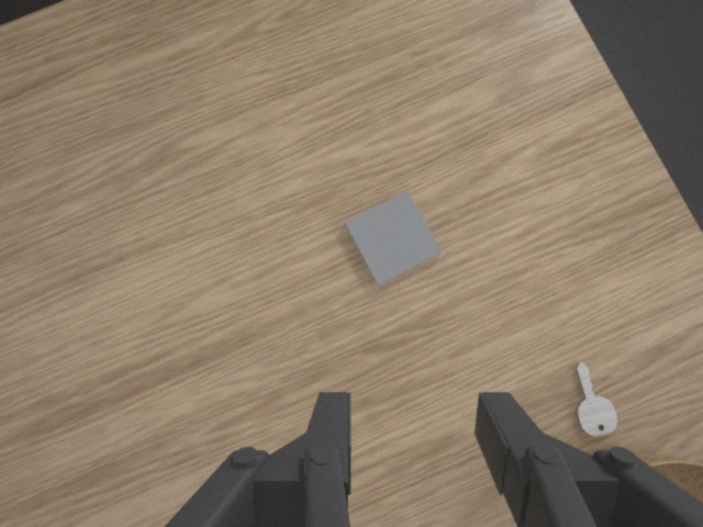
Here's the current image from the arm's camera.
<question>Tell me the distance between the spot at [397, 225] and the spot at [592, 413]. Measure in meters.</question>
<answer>~0.173 m.</answer>
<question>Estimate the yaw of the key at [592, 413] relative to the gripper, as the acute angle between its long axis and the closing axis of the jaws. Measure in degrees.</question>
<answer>~77 deg.</answer>
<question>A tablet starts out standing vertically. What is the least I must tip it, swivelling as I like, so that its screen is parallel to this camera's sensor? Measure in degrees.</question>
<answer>~82 deg.</answer>
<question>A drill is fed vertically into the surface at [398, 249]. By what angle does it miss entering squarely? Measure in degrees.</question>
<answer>~0 deg.</answer>
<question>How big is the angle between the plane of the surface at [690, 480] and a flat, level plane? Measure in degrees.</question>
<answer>~0 deg.</answer>
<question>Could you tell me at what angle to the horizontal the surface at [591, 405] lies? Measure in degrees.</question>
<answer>~1 deg.</answer>
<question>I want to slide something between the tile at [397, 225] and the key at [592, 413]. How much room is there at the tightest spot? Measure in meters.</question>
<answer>~0.113 m.</answer>
